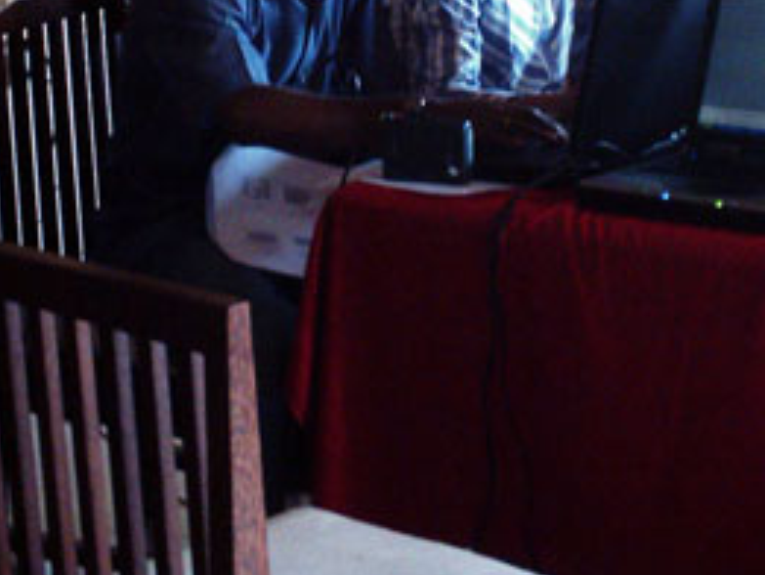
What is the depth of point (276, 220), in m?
2.689
